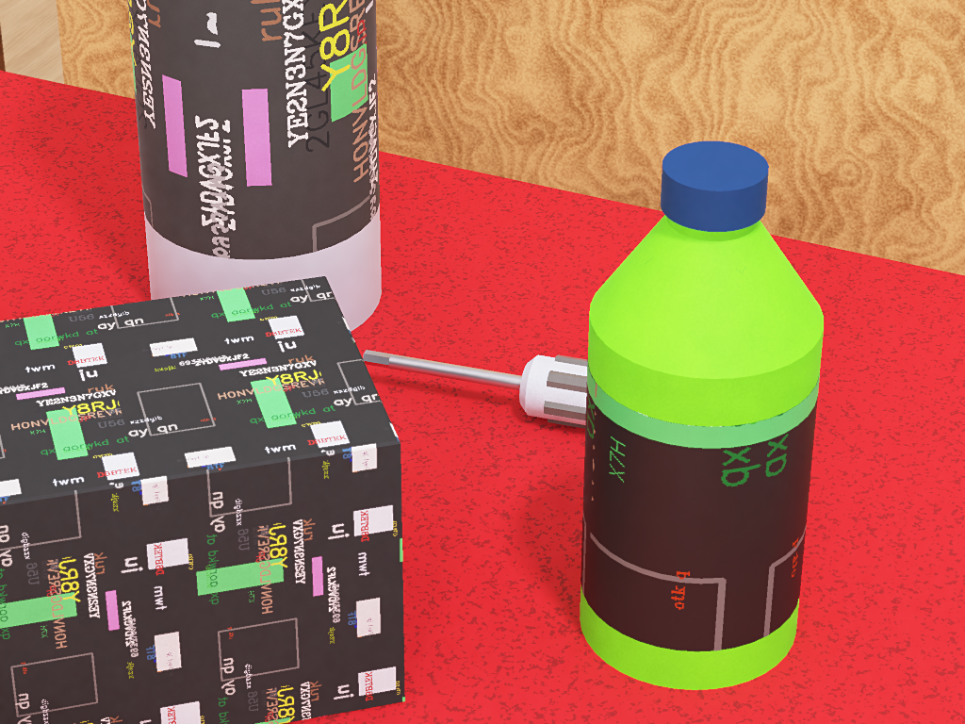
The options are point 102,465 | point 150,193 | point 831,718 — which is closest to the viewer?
point 102,465

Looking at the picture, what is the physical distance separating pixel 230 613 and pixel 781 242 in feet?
1.161

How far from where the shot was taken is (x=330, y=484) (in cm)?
71.4

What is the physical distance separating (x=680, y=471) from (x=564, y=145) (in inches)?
21.46

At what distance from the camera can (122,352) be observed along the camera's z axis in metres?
0.752

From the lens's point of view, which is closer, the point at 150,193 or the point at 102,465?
the point at 102,465

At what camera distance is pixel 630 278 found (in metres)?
0.725

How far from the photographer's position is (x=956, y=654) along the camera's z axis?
78.5 centimetres

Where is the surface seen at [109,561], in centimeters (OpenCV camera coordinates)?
(-10.4, 5.6, 70.7)

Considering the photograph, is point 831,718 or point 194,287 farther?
point 194,287

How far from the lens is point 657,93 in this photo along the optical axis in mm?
1218

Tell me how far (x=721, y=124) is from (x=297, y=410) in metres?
0.530

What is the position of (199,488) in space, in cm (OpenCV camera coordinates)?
(-7.9, 3.5, 70.3)

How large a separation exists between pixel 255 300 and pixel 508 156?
0.509 meters

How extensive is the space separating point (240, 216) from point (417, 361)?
0.081 metres

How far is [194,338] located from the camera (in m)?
0.758

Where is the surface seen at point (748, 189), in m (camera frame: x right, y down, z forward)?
(0.074, -0.048, 0.702)

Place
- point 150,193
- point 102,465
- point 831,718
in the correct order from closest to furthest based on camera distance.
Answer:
point 102,465 → point 831,718 → point 150,193

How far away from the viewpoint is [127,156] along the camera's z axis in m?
1.060

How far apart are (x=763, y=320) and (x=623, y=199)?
1.798 feet

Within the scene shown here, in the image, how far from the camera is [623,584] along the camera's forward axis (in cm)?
76.0

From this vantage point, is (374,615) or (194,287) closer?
(374,615)

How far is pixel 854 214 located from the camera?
1207 mm
